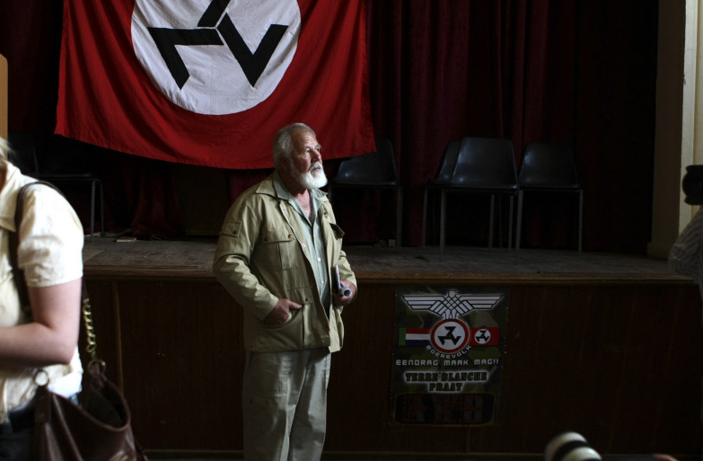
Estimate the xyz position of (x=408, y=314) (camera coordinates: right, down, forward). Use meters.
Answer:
(0.27, 0.40, 3.61)

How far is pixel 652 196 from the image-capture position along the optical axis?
5.66 m

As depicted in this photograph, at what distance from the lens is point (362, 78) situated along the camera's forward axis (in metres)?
5.35

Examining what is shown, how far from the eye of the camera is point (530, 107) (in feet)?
18.7

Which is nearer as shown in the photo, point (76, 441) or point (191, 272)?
point (76, 441)

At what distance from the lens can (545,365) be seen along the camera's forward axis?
3697 millimetres

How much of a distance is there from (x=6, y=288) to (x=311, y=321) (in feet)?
5.34

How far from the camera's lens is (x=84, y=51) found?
5075mm

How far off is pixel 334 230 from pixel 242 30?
8.69ft

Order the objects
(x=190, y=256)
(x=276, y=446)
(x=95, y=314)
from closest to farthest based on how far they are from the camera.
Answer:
(x=276, y=446)
(x=95, y=314)
(x=190, y=256)

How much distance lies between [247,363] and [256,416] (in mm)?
198

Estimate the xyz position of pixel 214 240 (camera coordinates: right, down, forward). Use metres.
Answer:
(-0.97, 0.07, 5.34)

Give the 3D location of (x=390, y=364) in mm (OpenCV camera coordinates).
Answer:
(182, 636, 3610)

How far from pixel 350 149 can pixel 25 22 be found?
2.46m

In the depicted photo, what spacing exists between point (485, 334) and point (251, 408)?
1.33 m

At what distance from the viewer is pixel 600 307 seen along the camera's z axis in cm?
373

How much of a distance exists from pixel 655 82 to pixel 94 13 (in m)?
3.99

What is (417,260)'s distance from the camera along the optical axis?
4385 millimetres

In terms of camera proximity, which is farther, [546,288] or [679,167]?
[679,167]

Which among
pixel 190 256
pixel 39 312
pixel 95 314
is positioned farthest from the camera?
pixel 190 256

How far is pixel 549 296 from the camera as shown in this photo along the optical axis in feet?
12.1

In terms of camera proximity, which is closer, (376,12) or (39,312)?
(39,312)

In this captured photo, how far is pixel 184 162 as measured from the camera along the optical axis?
5219mm
